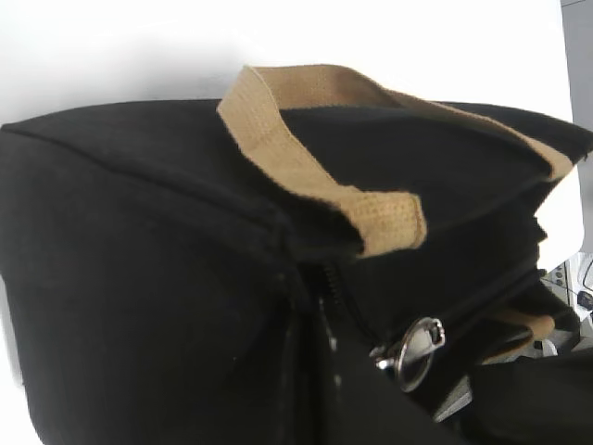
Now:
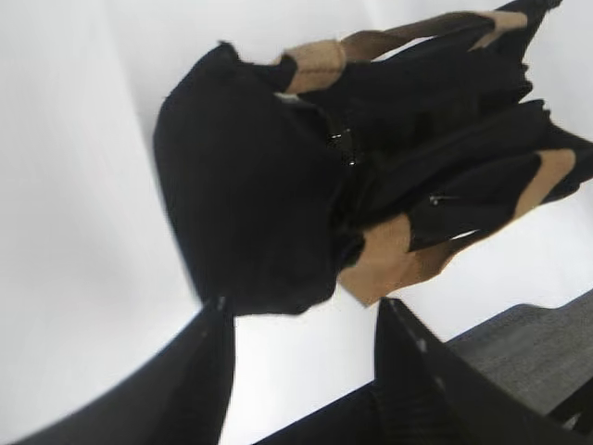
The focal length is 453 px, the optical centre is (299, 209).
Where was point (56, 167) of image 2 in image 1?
out of view
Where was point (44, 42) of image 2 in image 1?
out of view
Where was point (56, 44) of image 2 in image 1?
out of view
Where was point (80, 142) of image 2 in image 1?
out of view
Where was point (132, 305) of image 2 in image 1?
out of view
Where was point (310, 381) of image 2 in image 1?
out of view
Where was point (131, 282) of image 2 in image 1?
out of view
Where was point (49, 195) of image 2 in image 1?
out of view
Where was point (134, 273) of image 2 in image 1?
out of view
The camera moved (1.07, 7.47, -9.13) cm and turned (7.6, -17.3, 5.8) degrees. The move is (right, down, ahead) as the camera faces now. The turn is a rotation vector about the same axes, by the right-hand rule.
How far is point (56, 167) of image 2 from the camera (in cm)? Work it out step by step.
Same point in image 1: out of view, so can't triangulate
Depth by eye ≈ 34.7 cm
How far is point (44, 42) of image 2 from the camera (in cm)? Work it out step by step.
Same point in image 1: out of view, so can't triangulate
Depth by eye ≈ 35.5 cm
